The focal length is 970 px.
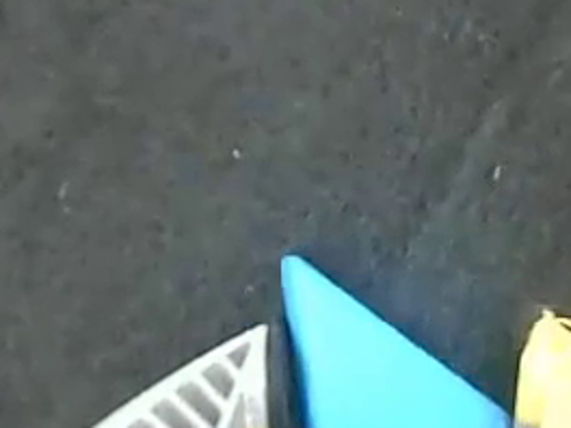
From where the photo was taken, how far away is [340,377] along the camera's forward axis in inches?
4.29

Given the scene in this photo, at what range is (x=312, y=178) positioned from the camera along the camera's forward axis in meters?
0.117

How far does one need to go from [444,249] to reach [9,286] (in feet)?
0.167

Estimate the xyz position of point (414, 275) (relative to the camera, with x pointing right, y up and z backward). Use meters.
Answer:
(0.016, -0.007, -0.118)

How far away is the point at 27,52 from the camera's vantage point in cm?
11.4

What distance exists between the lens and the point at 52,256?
11.2cm

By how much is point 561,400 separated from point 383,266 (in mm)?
26

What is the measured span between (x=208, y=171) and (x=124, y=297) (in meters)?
0.017

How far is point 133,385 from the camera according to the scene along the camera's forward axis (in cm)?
11.3

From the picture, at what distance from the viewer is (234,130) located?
11.6 centimetres

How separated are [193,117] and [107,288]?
0.073ft

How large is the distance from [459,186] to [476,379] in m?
0.024

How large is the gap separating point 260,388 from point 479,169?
1.50 inches

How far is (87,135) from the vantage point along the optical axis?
114 mm

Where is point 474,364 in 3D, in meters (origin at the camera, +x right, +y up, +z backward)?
(0.023, -0.018, -0.118)

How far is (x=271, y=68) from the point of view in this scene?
0.383 ft

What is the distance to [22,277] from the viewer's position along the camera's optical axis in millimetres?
112

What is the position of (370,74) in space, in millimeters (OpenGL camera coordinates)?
(10, 17, -118)
